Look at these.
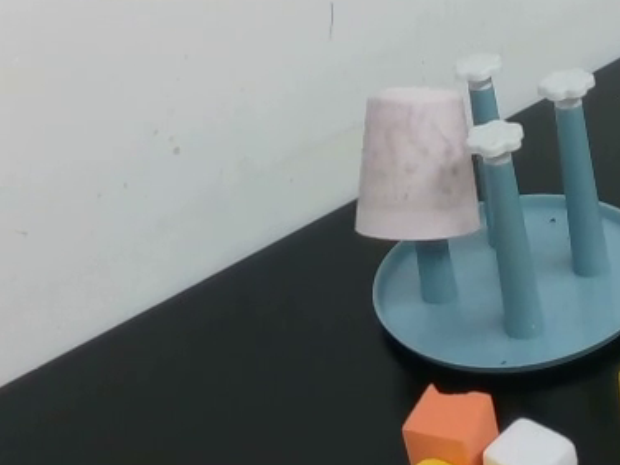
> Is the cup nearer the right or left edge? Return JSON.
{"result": "right"}
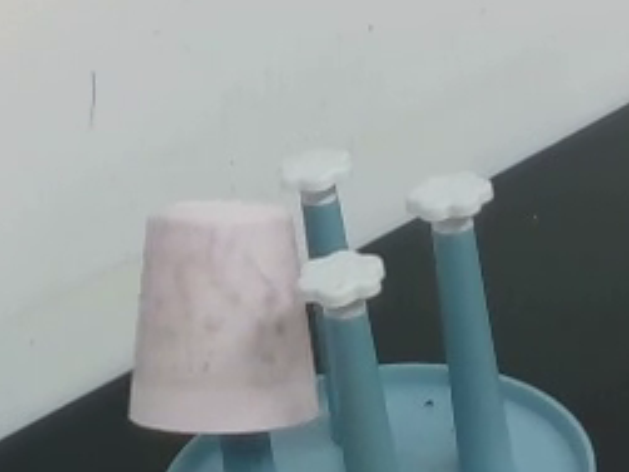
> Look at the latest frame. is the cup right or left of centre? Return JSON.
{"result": "left"}
